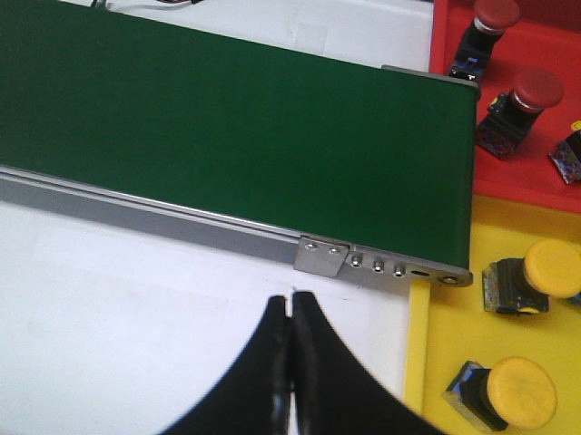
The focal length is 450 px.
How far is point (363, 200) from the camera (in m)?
0.302
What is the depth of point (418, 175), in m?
0.312
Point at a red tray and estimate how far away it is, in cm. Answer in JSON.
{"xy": [543, 40], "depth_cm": 47.0}
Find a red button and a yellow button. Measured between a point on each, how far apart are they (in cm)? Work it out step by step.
Red button: at (497, 14), depth ≈ 37.4 cm
Yellow button: at (521, 390), depth ≈ 25.0 cm
Difference in the image plane ≈ 26.5 cm
Depth difference = 37.4 - 25.0 = 12.4 cm
Total distance = √(difference in the image plane² + depth difference²) = √(26.5² + 12.4²) = 29.3 cm
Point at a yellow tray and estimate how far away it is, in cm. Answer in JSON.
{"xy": [448, 317], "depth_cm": 34.1}
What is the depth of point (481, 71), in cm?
41.7
